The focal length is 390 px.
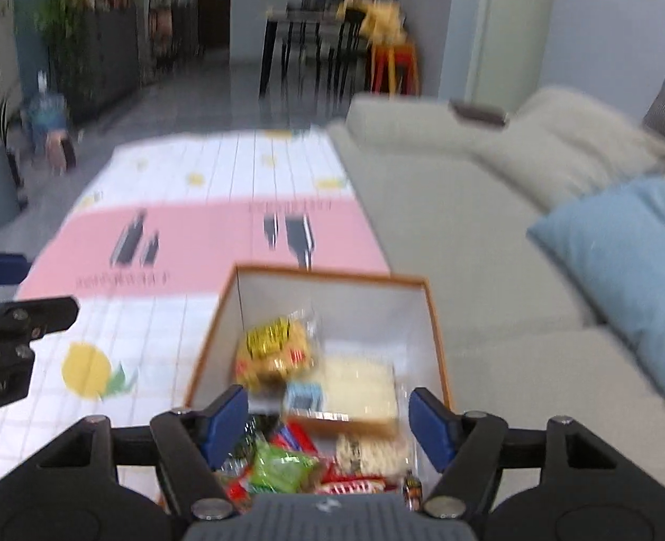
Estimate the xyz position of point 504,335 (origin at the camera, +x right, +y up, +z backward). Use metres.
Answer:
(0.250, -0.092, -0.532)

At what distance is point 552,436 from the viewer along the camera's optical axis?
75 mm

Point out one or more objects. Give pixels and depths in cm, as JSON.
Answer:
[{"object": "box", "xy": [434, 324], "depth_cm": 37.5}]

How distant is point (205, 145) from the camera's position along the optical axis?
3.392 feet

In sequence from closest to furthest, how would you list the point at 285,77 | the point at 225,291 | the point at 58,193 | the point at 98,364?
the point at 225,291
the point at 98,364
the point at 58,193
the point at 285,77

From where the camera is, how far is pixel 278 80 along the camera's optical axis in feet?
12.189

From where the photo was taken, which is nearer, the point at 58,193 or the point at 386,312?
the point at 386,312

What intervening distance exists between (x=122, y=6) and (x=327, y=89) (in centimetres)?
220.6

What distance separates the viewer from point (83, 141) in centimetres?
228.7

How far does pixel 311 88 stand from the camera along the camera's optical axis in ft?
11.855

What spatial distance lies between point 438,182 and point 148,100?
328.7 cm

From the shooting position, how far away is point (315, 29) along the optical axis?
10.890 ft

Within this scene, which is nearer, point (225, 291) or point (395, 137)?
point (225, 291)

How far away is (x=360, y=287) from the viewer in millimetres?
441

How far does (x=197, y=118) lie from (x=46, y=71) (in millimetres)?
1285

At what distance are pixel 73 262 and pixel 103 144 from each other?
2.128 m

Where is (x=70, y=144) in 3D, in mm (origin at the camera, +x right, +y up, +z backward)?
(-1489, 751, -1823)

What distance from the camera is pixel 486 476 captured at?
0.063 meters
